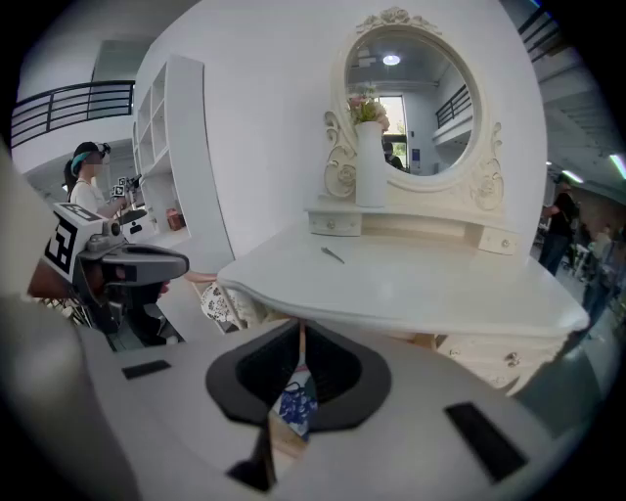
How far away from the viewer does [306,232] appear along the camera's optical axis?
52.7cm

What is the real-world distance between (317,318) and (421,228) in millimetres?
464

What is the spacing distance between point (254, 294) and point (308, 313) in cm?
11.5

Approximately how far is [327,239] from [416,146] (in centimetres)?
43.5

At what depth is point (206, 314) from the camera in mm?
625

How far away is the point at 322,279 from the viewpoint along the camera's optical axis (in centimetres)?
28.2

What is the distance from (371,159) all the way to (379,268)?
293 millimetres

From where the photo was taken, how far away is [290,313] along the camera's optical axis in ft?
0.750

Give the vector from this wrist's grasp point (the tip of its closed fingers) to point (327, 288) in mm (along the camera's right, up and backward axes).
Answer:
(42, -14, -151)

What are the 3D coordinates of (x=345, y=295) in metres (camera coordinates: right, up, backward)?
(0.064, -0.074, -0.237)

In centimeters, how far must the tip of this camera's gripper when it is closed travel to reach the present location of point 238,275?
26.1

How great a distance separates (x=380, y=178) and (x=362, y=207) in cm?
9.6

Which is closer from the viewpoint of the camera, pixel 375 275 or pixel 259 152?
pixel 375 275

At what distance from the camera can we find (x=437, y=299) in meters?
0.191

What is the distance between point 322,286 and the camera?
0.264 meters

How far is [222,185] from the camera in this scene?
0.772m

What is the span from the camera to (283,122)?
49.5cm

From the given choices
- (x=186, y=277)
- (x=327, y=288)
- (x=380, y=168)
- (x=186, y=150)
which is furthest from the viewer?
(x=186, y=150)

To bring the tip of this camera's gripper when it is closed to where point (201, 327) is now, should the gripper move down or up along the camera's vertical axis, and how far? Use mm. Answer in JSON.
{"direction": "down", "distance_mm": 442}

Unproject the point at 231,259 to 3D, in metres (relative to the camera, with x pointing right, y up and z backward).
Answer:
(-0.544, -0.063, -0.986)

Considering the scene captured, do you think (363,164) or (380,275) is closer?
(380,275)

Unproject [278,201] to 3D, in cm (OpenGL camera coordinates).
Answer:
(-13.9, 23.7, -67.4)

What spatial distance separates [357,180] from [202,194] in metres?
0.845

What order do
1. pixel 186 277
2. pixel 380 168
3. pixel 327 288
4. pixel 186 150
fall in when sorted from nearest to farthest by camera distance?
1. pixel 327 288
2. pixel 380 168
3. pixel 186 277
4. pixel 186 150

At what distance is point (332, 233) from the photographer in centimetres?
46.1

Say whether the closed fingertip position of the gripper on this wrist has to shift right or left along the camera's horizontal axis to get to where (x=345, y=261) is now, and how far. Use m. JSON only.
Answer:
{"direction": "right", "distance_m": 0.093}

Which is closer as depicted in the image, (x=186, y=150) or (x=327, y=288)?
(x=327, y=288)
